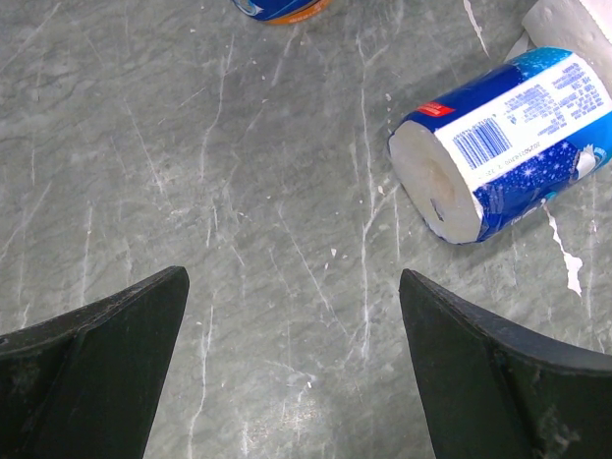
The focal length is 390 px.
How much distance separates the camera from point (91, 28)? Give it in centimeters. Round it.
Roughly 33 centimetres
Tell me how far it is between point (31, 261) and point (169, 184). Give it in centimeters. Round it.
Roughly 13 centimetres
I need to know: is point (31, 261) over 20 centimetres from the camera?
Yes
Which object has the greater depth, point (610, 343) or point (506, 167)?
Point (610, 343)
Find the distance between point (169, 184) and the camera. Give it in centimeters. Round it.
Roughly 32 centimetres
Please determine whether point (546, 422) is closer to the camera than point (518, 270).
Yes
